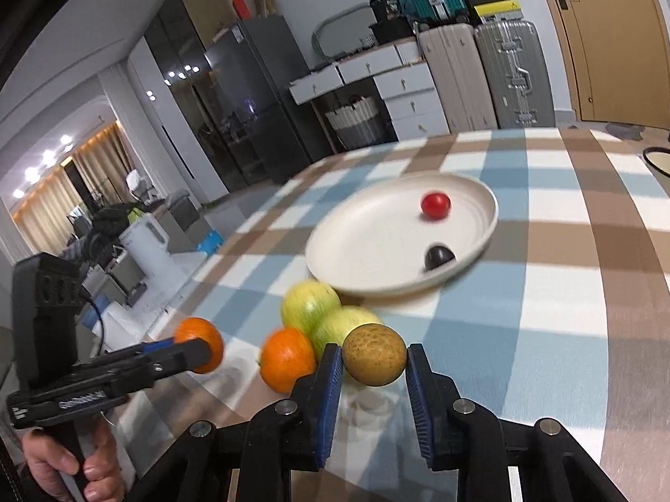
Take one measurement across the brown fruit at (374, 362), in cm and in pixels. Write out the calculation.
Physical size ≈ 2.7 cm
Edge pixels: (374, 323), (374, 386)
Apparent size = 386 - 323 = 63 px
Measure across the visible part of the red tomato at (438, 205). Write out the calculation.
Physical size ≈ 3.1 cm
Edge pixels: (422, 198), (449, 211)
Apparent size = sqrt((449 - 422)^2 + (211 - 198)^2) = 30 px
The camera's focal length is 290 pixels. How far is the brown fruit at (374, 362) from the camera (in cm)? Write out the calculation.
Depth = focal length * physical size / apparent size = 290 * 2.7 / 63 = 12.4 cm
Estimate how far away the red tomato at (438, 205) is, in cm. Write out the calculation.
Depth = focal length * physical size / apparent size = 290 * 3.1 / 30 = 30.0 cm
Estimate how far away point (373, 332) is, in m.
0.12
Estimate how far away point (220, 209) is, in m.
2.82
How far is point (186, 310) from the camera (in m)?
0.37
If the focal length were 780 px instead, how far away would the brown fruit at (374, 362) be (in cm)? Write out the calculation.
Depth = focal length * physical size / apparent size = 780 * 2.7 / 63 = 33.4 cm
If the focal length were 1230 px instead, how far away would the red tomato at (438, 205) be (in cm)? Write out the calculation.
Depth = focal length * physical size / apparent size = 1230 * 3.1 / 30 = 127.1 cm
